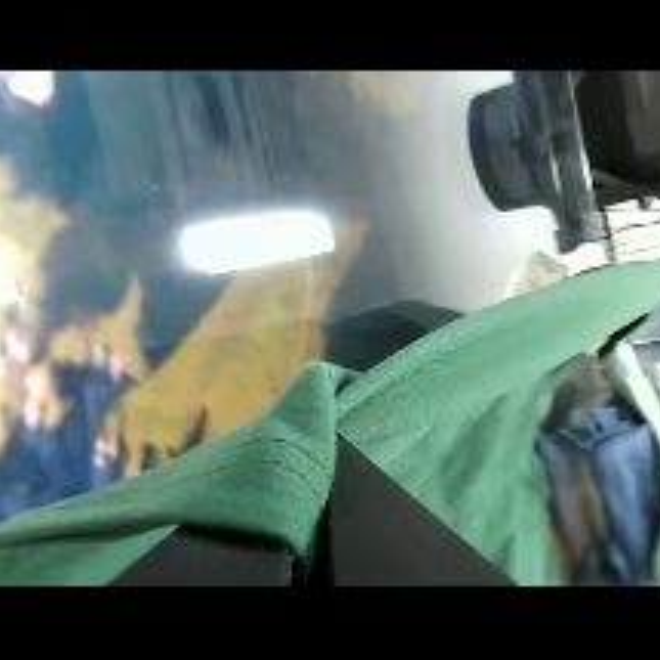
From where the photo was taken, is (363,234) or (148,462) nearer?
(148,462)

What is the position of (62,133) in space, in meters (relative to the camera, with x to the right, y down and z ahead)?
(-0.131, -0.096, 0.359)

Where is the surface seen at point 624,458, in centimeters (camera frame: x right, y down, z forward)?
(36.2, 15.9, 91.2)

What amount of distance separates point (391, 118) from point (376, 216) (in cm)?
9.8

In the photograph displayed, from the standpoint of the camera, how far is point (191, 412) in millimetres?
399

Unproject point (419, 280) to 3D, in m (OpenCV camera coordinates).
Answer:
(0.075, -0.042, 0.629)

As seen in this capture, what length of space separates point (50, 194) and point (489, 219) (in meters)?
0.52

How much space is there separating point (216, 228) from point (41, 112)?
0.12 meters

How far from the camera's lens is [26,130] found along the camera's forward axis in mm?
343

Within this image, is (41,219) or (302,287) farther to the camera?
(302,287)

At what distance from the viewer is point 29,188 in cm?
34.0

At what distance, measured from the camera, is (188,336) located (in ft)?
1.33

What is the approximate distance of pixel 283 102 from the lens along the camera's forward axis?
50.7 centimetres

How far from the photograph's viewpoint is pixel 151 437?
375 mm

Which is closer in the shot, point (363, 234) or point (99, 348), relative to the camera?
point (99, 348)

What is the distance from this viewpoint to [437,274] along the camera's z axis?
658 mm

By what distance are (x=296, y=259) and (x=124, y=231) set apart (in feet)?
0.47

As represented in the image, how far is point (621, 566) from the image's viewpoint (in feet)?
2.98

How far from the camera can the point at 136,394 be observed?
371 millimetres

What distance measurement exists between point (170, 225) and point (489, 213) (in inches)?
17.70

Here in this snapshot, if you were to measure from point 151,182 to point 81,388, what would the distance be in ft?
0.40
